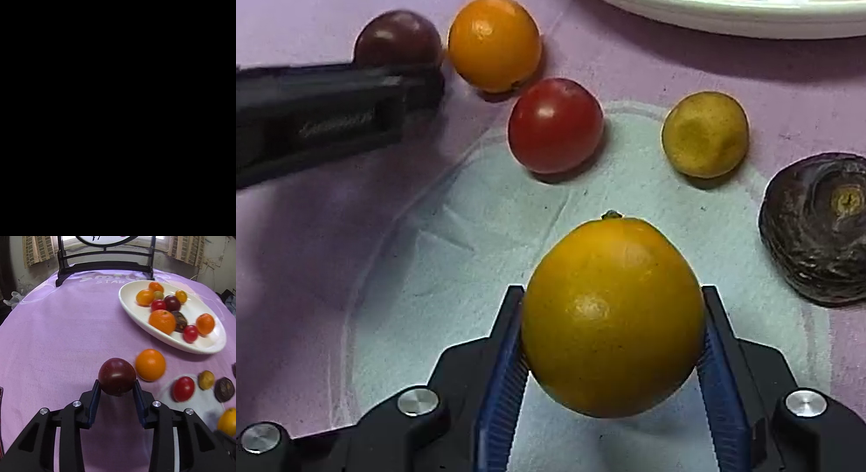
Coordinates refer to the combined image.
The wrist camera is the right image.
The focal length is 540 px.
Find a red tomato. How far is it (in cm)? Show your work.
Pixel: (554, 125)
Endpoints: (520, 164), (591, 93)
Size in the image = √((591 − 520)² + (164 − 93)²) = 100 px
True size ≈ 3.3 cm
Distance = focal length × true size / size in the image = 540 × 3.3 / 100 = 17.8 cm
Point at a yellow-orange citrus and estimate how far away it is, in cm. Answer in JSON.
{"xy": [611, 326], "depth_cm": 9.4}
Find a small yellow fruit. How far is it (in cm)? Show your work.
Pixel: (702, 134)
Endpoints: (706, 91), (706, 185)
Size in the image = 185 − 91 = 94 px
True size ≈ 2.9 cm
Distance = focal length × true size / size in the image = 540 × 2.9 / 94 = 16.7 cm
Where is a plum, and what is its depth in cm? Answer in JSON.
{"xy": [398, 37], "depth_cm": 20.3}
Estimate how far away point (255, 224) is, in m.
0.200
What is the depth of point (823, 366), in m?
0.130
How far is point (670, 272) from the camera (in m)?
0.102
